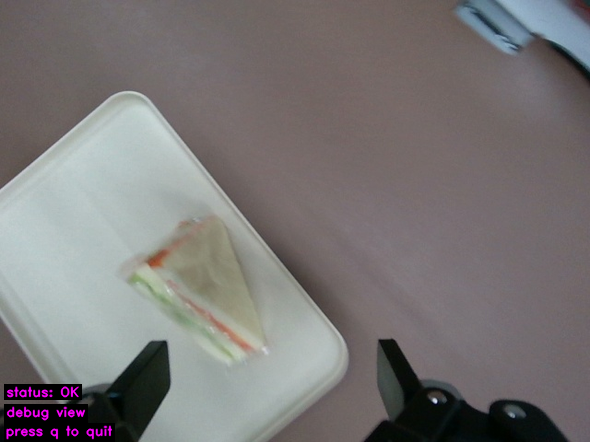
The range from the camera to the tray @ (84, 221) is 384 millimetres.
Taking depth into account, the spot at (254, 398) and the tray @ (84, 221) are 262 millimetres apart.
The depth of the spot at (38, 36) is 410 millimetres.
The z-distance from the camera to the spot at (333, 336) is 353 millimetres.
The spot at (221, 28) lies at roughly 394 millimetres from the camera.
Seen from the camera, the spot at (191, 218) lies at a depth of 375 millimetres.
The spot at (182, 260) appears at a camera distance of 293 millimetres.
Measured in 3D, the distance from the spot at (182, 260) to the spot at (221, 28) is 269 millimetres.
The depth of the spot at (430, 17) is 377 millimetres.
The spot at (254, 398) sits 354 millimetres from the camera.
